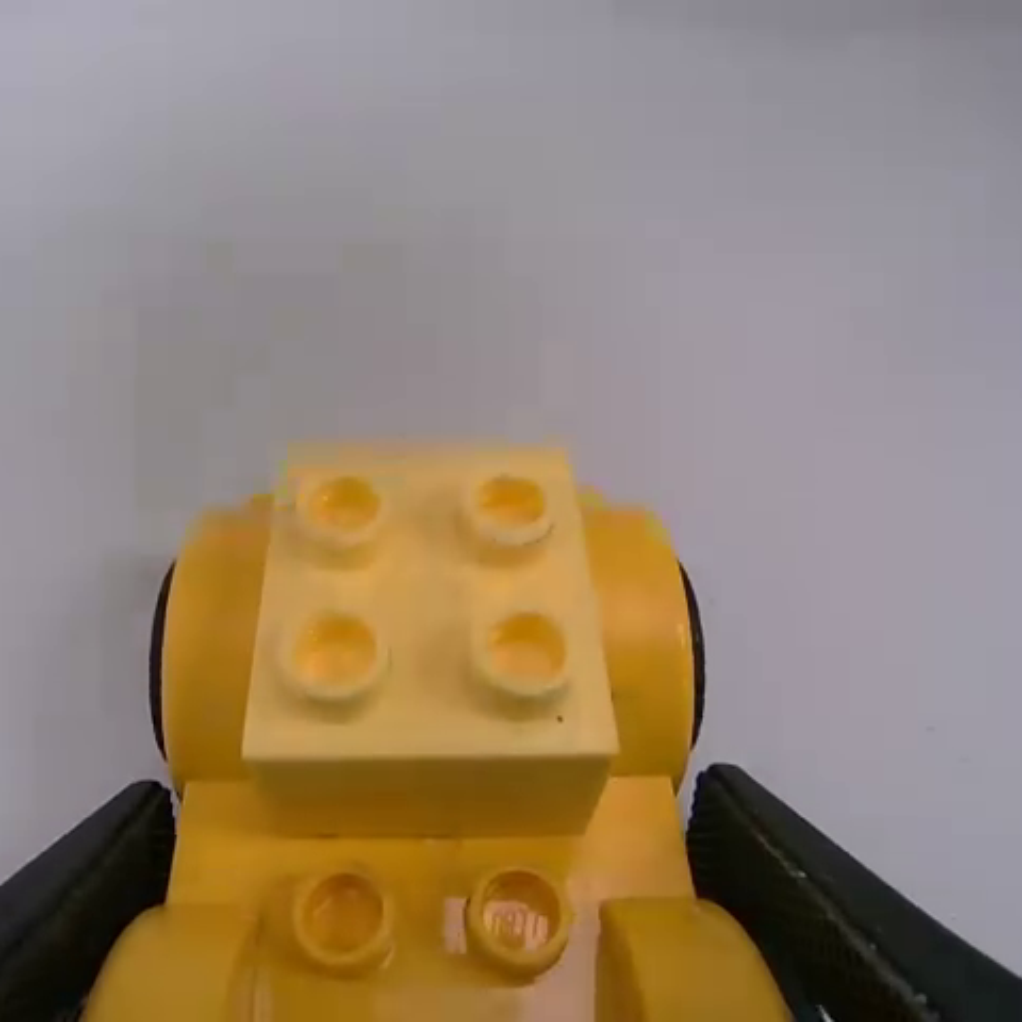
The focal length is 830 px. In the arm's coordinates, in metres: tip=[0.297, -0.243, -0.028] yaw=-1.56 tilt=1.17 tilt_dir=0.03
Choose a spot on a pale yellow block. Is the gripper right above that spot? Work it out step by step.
Pale yellow block: pixel (429, 563)
Going straight down, the gripper lands at: (429, 820)
Offset right in the picture ≈ 0.002 m
Offset up in the picture ≈ 0.015 m
Picture right, in the arm's axes = (cos(yaw), sin(yaw)) = (cos(-1.56), sin(-1.56)) = (0.011, -1.000)
Picture up, in the arm's axes = (-sin(yaw), cos(yaw)) = (1.000, 0.011)
Move = offset right × picture right + offset up × picture up = 0.002 × (0.011, -1.000) + 0.015 × (1.000, 0.011) = (0.015, -0.002) m
Goal = tip + move = (0.297, -0.243) + (0.015, -0.002) = (0.312, -0.245) m
Distance to move = √(0.015² + (-0.002)²) = 0.015 m
Lined up (within 0.02 m)? 0.015 < 0.02, so yes
